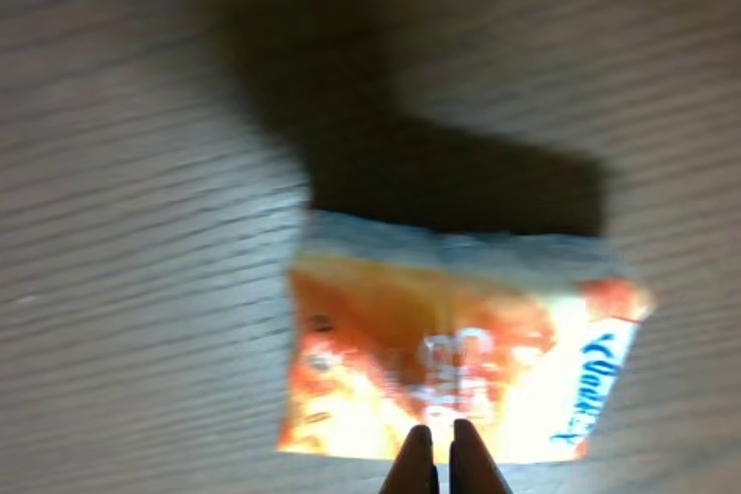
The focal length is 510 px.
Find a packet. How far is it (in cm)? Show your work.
Location: (460, 326)
Opposite edges: (296, 330), (623, 360)
Span in the image = √((623 − 296)² + (360 − 330)²) = 328 px
True span ≈ 6.7 cm
Depth = focal length × true span / span in the image = 510 × 6.7 / 328 = 10.4 cm
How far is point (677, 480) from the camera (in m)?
0.18
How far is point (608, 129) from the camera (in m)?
0.11
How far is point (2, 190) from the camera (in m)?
0.10
